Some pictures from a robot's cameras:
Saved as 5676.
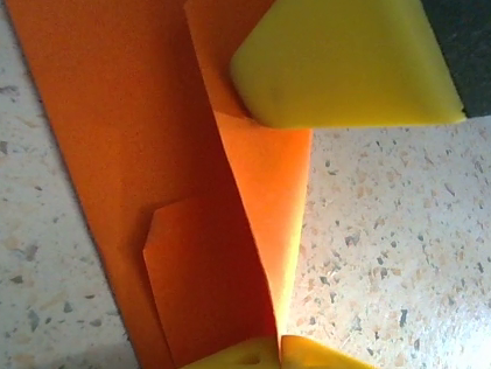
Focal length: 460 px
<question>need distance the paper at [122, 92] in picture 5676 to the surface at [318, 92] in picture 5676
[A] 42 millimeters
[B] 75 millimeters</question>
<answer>A</answer>
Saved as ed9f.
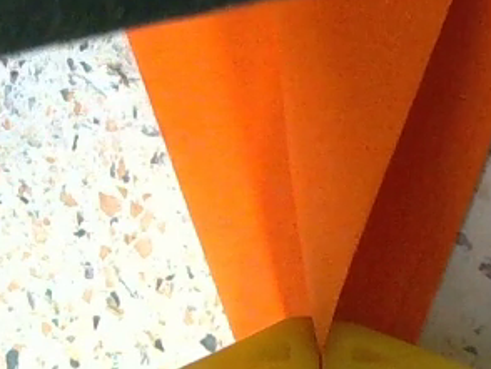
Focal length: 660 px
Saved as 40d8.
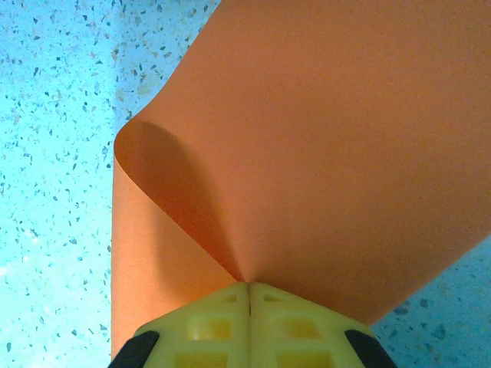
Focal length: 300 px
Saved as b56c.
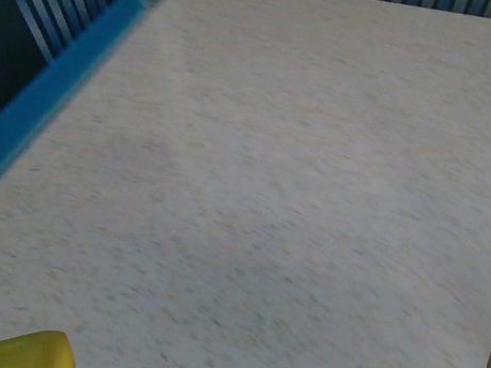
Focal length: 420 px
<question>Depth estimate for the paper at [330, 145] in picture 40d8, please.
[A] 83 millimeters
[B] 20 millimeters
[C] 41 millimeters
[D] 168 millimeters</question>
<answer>A</answer>
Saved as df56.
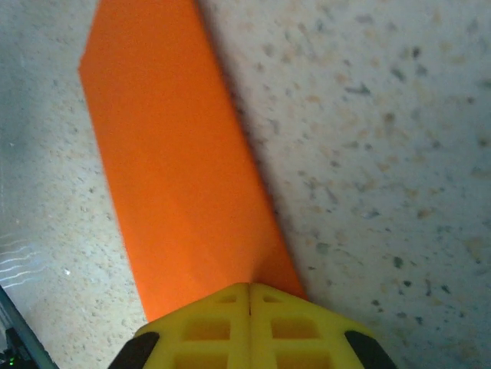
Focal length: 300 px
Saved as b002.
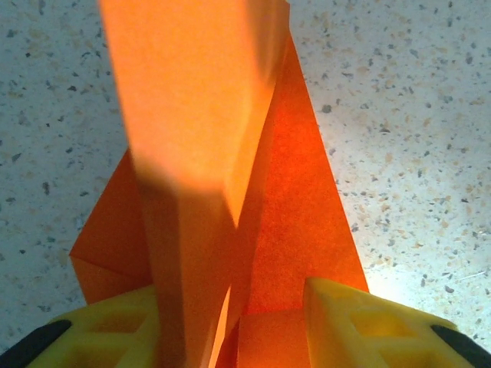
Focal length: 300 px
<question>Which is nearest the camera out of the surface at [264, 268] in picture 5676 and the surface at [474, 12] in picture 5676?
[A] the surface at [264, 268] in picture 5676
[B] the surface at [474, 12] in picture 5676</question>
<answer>B</answer>
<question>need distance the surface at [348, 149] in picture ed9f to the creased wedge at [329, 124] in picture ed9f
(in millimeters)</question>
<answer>4 millimeters</answer>
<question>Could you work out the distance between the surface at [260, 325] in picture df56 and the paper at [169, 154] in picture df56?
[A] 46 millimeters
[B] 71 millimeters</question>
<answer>B</answer>
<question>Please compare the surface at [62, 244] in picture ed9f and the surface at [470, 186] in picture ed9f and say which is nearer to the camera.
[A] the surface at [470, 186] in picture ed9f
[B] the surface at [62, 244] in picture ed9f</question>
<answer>A</answer>
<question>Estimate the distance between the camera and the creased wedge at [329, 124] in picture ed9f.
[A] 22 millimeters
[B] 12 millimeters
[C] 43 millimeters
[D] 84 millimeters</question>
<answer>D</answer>
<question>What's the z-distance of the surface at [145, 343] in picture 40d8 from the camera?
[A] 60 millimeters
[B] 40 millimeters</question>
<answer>A</answer>
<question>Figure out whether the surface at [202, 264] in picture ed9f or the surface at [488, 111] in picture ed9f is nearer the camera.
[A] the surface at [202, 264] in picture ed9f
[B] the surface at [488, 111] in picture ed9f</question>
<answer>B</answer>
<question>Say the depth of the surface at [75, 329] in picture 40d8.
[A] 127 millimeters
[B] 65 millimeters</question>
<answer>A</answer>
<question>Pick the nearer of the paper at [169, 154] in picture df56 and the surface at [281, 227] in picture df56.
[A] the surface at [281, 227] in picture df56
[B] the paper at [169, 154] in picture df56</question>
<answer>A</answer>
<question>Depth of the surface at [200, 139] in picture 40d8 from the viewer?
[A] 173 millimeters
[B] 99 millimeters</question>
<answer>B</answer>
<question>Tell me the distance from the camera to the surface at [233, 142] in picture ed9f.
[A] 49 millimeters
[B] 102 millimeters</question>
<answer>B</answer>
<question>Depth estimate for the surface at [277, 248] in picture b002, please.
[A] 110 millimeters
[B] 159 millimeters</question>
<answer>A</answer>
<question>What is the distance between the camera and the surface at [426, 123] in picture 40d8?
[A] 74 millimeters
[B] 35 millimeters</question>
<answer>A</answer>
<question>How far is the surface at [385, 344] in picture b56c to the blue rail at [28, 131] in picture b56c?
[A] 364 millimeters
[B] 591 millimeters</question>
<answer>A</answer>
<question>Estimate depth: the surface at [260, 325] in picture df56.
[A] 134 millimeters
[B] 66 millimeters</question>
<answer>B</answer>
